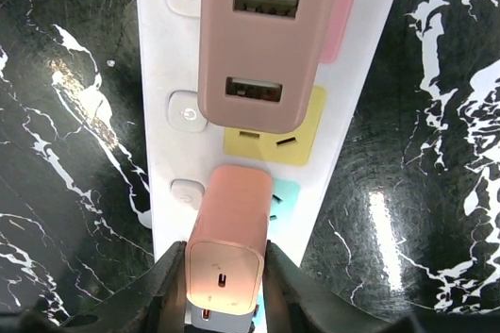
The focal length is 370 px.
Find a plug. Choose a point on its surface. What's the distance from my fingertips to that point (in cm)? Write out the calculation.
Where the fingertips would meet: at (224, 252), depth ~ 14.9 cm
Plug: at (227, 234), depth ~ 12.6 cm
Ahead = object depth - fingertip depth = 12.6 - 14.9 = -2.3 cm
Right of the fingertips ~ 0.1 cm
Down from the fingertips ~ -0.9 cm
Total distance = sqrt(ahead**2 + right**2 + down**2) = sqrt((-2.3)**2 + 0.1**2 + (-0.9)**2) = 2.5 cm
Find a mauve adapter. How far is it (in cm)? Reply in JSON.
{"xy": [258, 50], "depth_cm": 7.6}
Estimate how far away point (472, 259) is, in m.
0.211
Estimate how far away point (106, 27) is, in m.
0.152
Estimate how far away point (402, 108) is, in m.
0.158
